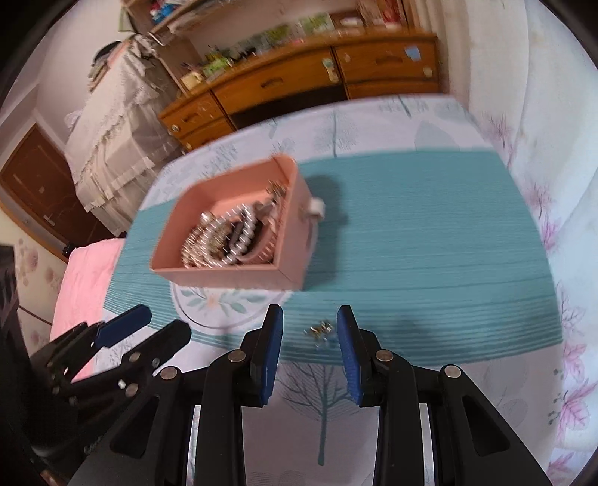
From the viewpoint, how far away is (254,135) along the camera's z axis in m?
0.37

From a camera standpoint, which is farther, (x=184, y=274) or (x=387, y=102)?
(x=387, y=102)

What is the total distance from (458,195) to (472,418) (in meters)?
0.21

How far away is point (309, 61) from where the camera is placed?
560 millimetres

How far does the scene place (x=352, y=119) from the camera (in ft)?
0.98

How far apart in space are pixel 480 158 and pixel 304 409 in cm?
31.8

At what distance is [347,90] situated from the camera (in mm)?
644

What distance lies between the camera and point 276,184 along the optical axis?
25.5 cm

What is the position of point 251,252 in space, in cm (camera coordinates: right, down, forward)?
(-5.1, -0.5, 20.2)

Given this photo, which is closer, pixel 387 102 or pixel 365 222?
pixel 365 222

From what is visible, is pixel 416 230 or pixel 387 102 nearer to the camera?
pixel 416 230

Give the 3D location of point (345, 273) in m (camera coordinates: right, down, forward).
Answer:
(0.031, 0.013, 0.191)

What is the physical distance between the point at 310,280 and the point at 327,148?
186 millimetres

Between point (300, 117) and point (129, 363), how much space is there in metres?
0.41

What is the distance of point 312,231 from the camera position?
0.22 meters

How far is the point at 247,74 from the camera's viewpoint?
616 millimetres

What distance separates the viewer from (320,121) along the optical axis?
12.71 inches

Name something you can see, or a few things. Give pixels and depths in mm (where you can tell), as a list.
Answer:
- box (232, 279): 193 mm
- teal mat (430, 243): 177 mm
- floral fabric (542, 187)
